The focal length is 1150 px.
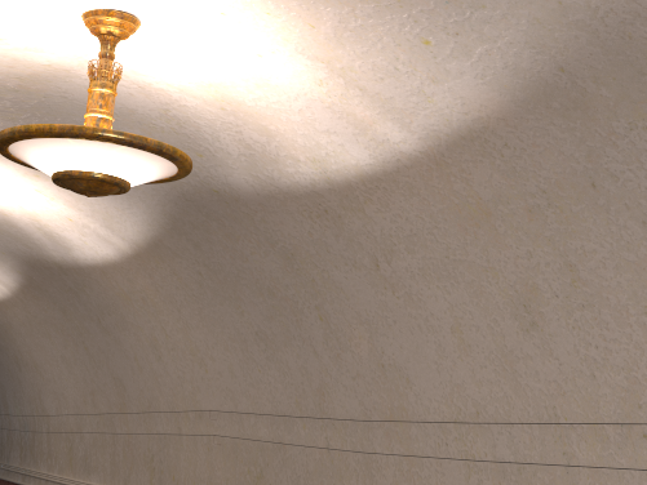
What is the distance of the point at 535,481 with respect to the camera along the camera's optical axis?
22.0ft

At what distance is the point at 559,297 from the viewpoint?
611 centimetres

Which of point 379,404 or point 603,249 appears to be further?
point 379,404

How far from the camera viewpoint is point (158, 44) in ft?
20.6

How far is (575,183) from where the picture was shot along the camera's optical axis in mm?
5539

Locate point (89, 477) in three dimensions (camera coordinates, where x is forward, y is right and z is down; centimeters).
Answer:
(1444, -296, 299)

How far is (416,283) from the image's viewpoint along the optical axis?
23.5 feet

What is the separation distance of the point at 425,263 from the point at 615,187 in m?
1.80

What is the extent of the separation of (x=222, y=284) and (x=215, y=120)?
2.57 meters

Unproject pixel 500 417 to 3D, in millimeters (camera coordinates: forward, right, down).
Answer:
(6923, 1061, 1051)

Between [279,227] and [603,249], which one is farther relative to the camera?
[279,227]

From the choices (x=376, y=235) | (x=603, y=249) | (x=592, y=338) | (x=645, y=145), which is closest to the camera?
(x=645, y=145)

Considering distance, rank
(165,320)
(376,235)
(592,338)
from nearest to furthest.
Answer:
(592,338) → (376,235) → (165,320)

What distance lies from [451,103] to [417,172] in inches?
29.9

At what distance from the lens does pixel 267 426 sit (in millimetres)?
9808

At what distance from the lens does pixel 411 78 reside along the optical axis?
5.68m

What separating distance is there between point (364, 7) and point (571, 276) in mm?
1803

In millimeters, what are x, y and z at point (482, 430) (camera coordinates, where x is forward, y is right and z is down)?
(7102, 977, 1158)

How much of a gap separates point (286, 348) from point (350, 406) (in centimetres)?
89

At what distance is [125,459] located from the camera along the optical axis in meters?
13.2

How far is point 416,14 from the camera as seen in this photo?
5179 mm

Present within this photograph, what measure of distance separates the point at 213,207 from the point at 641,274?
378cm

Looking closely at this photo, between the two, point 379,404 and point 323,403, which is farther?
point 323,403
